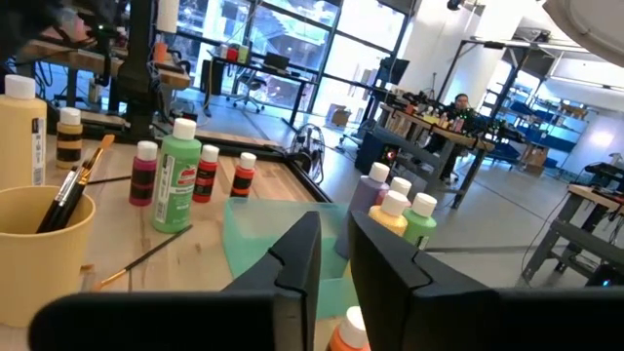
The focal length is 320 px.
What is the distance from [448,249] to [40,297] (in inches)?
108.46

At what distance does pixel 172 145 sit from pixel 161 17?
39.6 cm

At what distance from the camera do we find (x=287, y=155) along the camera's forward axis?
863mm

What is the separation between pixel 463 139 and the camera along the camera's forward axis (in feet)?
10.242

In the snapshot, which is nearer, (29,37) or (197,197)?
(29,37)

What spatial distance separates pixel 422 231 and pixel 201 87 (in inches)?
178.35

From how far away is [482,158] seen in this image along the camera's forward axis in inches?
133.32

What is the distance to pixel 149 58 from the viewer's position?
2.096 ft

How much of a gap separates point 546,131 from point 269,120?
454.2 centimetres

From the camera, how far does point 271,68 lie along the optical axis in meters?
4.226

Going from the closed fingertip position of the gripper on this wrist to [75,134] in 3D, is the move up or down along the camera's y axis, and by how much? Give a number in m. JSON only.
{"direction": "up", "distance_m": 0.081}

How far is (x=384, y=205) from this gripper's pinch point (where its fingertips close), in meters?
0.292

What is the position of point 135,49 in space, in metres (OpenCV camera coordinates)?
(-0.347, -0.243, 0.622)

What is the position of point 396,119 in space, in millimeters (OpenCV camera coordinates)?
(980, -599, 3603)

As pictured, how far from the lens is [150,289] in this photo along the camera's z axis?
0.356 meters

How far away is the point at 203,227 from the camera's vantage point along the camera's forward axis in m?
0.493

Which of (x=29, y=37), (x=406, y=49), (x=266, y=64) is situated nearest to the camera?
(x=29, y=37)

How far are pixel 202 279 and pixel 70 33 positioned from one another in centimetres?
166.1

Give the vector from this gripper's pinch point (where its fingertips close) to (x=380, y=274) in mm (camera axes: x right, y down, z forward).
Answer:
(6, 6, -33)

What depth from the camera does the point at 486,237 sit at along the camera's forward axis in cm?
307.7

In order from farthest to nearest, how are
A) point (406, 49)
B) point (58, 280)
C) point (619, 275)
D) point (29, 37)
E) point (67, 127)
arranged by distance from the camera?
1. point (406, 49)
2. point (619, 275)
3. point (67, 127)
4. point (29, 37)
5. point (58, 280)

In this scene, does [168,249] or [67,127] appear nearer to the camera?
[168,249]

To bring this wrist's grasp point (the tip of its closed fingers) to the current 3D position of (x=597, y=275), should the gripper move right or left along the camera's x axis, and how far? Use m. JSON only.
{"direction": "right", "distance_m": 1.947}

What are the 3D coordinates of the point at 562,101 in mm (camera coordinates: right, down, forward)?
(4048, -1125, 5029)

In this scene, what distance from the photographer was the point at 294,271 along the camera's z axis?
0.213ft

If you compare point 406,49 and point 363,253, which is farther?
point 406,49

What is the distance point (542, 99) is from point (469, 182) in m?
2.928
